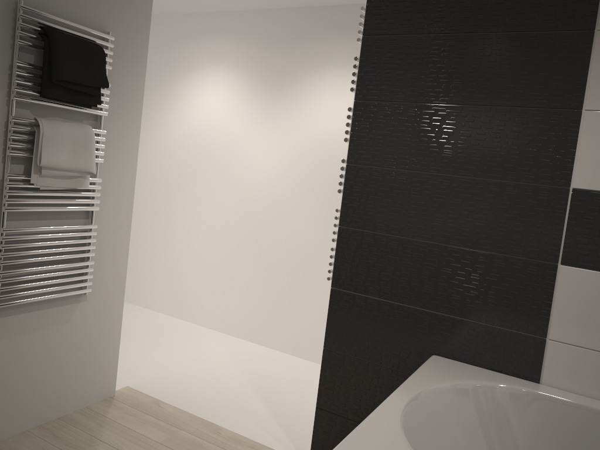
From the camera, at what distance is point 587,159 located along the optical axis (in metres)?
1.85

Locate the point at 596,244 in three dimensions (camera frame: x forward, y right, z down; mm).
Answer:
(1833, 1047, 127)

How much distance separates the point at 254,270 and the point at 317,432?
1.75 m

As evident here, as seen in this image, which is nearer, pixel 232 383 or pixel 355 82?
pixel 355 82

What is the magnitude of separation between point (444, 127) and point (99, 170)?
5.43 feet

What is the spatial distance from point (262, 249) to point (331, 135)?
1.01 meters

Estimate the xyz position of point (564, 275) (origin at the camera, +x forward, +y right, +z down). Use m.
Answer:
(1.88, 0.96, 0.24)

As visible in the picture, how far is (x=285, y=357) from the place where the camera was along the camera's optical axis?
149 inches

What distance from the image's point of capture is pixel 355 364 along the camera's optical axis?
2.29 metres

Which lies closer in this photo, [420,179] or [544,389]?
[544,389]

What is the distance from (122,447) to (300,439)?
862 mm

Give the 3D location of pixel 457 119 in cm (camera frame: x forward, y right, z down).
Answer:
(207, 63, -35)

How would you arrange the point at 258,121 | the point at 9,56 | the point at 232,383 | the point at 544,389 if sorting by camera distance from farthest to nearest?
the point at 258,121 > the point at 232,383 > the point at 9,56 > the point at 544,389

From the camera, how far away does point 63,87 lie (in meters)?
2.25

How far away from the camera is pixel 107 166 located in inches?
103

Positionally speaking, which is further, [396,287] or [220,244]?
[220,244]

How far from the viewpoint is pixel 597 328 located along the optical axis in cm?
183

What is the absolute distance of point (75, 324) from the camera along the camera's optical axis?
2.58 meters

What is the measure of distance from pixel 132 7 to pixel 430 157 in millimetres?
1667

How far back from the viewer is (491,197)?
2.00m

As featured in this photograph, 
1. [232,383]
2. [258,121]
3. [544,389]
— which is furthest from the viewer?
[258,121]

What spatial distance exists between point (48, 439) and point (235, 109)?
2574mm

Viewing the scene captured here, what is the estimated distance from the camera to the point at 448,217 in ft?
6.84
